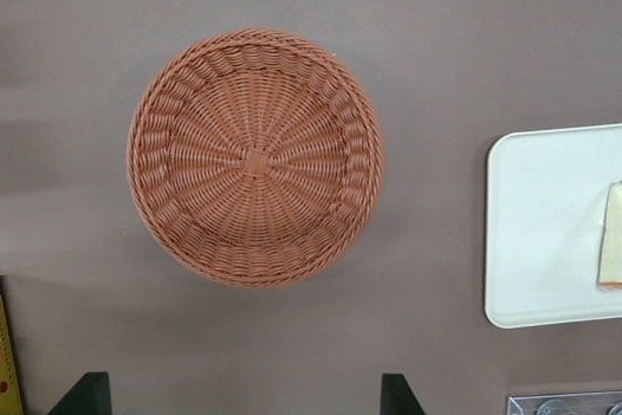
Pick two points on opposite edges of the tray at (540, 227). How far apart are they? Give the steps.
Real span ≈ 26.5 cm
Edges: (571, 129), (571, 322)
Span in the image = 322 − 129 = 193 px
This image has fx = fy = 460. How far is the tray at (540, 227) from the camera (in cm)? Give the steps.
Distance from the camera = focal length × real span / span in the image = 460 × 26.5 / 193 = 63.2 cm
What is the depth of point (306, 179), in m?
0.571
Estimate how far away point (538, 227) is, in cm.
60.6
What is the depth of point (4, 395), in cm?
58.8
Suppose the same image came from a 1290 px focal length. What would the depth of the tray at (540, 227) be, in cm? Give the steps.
Distance from the camera = focal length × real span / span in the image = 1290 × 26.5 / 193 = 177.1 cm
